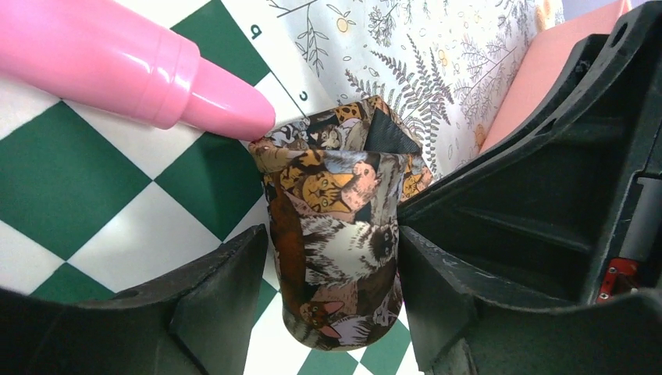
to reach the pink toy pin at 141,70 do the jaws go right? No
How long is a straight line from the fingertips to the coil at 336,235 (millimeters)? 47 millimeters
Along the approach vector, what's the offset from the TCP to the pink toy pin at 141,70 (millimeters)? 7 millimeters
